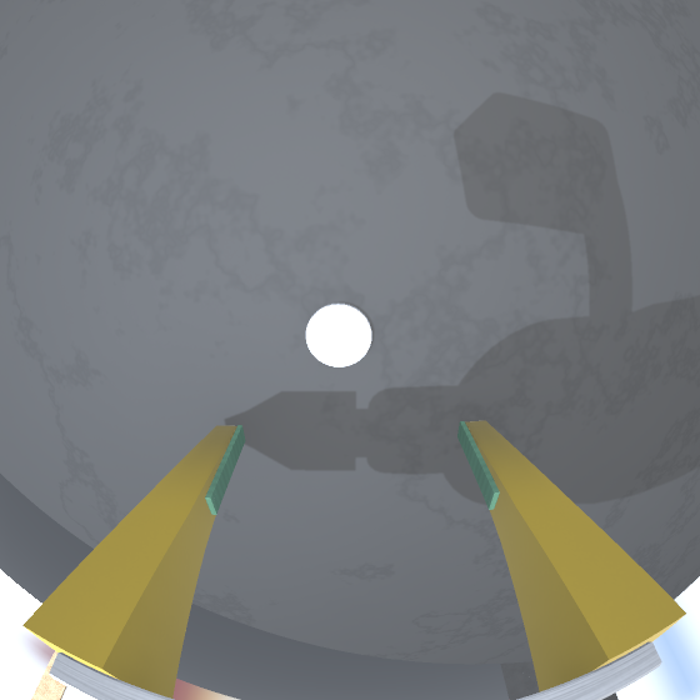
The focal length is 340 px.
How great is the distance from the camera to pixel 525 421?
0.360 feet

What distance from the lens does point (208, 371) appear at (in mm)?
105

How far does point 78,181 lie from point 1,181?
5.6 cm

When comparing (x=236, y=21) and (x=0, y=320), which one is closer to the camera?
(x=236, y=21)

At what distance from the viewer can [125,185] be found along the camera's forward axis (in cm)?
8.4

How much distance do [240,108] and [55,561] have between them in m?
2.749

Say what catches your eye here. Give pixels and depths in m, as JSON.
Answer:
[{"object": "coin", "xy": [339, 335], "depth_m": 0.098}]

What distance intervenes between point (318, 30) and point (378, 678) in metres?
2.981

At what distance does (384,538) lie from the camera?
0.131 m

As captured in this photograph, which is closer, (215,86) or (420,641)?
(215,86)

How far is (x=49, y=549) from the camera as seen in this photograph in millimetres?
1307

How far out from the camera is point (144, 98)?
2.90 inches

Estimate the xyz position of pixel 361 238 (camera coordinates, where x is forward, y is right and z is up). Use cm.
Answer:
(9.0, 0.3, 3.1)

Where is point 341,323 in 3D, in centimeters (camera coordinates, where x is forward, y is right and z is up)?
(9.7, -0.2, 0.8)

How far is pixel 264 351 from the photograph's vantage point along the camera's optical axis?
0.335 feet

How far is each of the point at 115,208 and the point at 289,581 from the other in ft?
0.591

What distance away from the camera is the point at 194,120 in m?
0.078

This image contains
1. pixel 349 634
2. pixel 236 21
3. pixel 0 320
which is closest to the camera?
pixel 236 21
